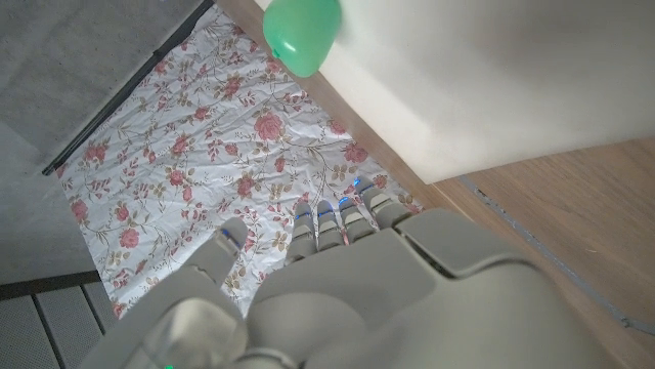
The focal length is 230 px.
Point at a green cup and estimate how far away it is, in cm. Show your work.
Position in the image: (302, 34)
Edges: (265, 38), (334, 38)
Apparent size = 334 - 265 = 69 px
True size ≈ 6.7 cm
Distance = focal length × true size / apparent size = 230 × 6.7 / 69 = 22.3 cm
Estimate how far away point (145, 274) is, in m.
0.674
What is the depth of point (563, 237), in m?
0.226
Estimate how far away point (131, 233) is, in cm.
71.7
